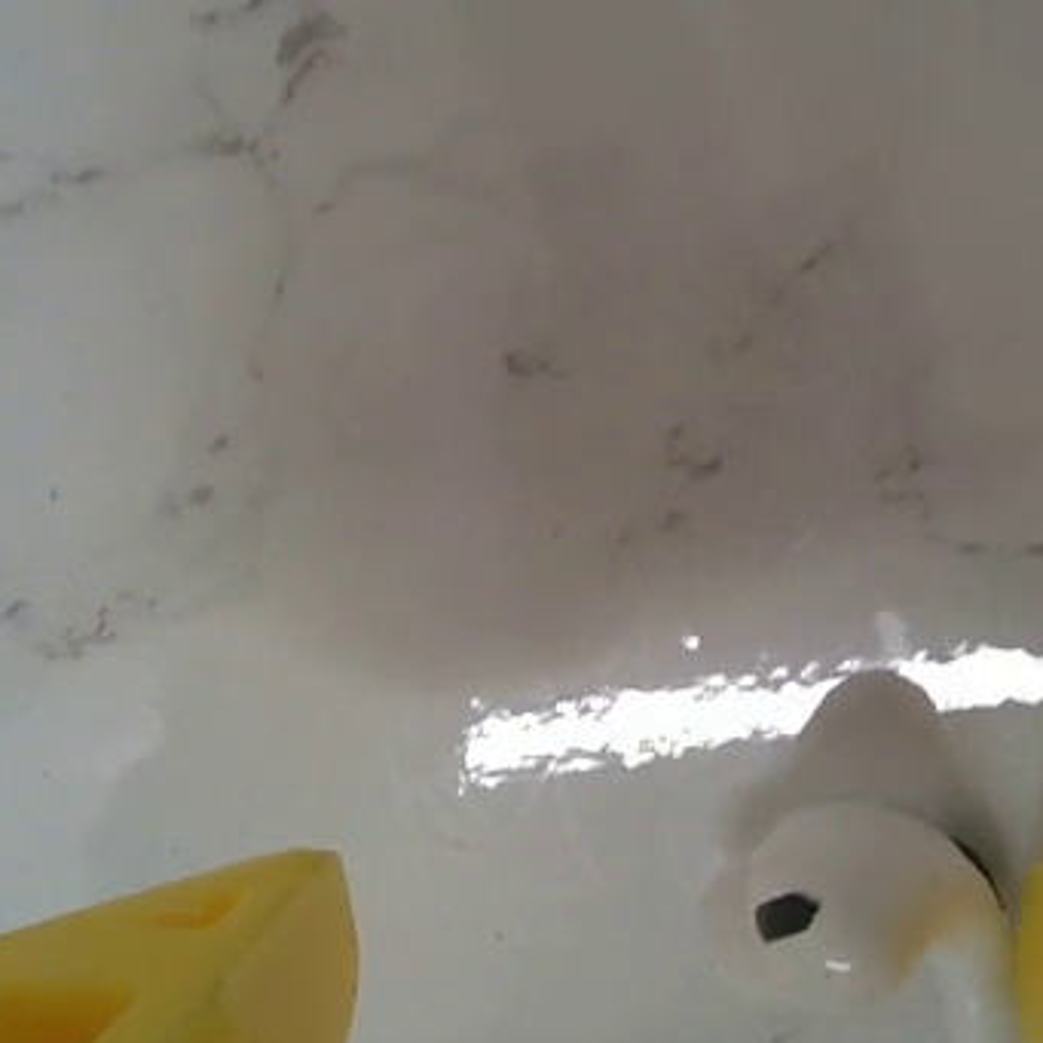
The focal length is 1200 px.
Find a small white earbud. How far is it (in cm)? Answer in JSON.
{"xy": [851, 900], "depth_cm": 9.2}
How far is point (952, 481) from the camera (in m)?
0.08
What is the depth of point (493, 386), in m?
0.09
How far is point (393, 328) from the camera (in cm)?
9.0
